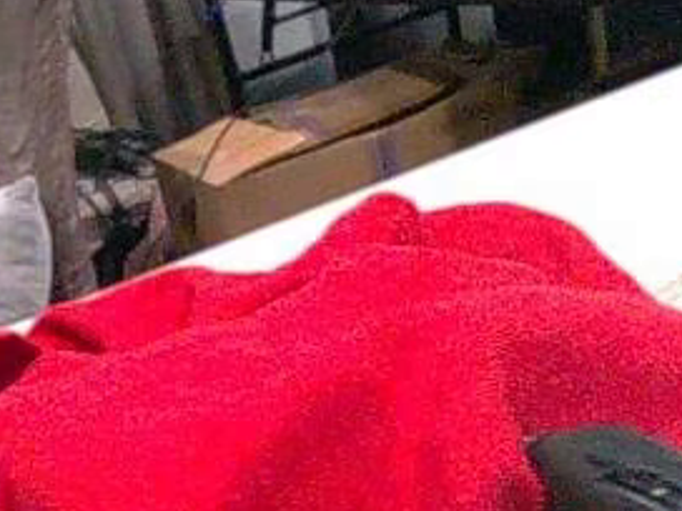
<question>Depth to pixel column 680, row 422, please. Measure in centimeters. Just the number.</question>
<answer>11.8</answer>
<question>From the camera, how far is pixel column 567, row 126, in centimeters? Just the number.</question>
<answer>69.7</answer>
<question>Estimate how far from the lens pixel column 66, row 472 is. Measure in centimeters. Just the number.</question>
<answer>9.7</answer>
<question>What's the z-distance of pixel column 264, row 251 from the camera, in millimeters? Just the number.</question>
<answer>583</answer>
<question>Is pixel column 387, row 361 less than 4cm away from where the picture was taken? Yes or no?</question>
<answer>No.</answer>
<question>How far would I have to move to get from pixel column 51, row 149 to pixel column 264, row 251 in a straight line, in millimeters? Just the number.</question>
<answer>687</answer>
